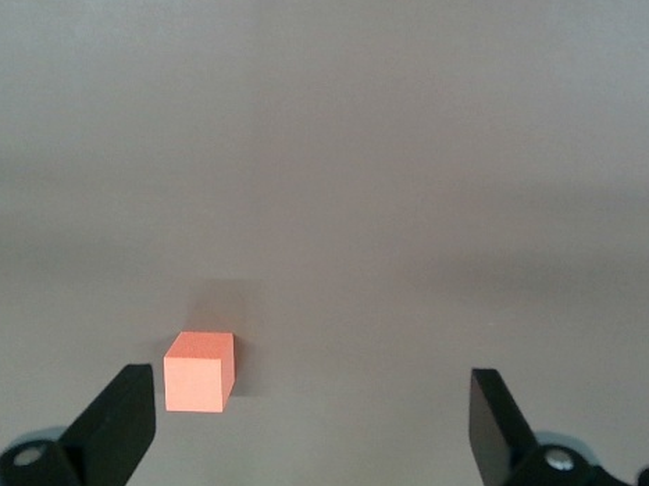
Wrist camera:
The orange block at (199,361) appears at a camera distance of 56.0 centimetres.
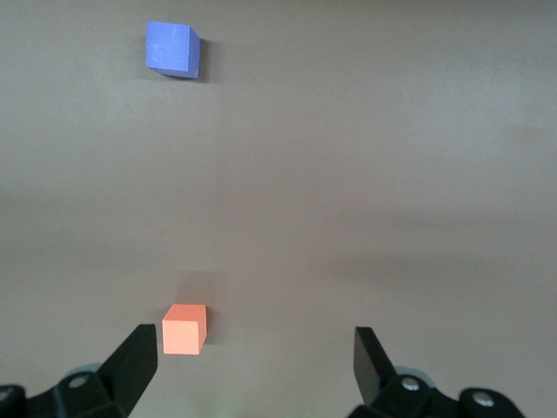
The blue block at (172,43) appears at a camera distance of 46.2 centimetres.
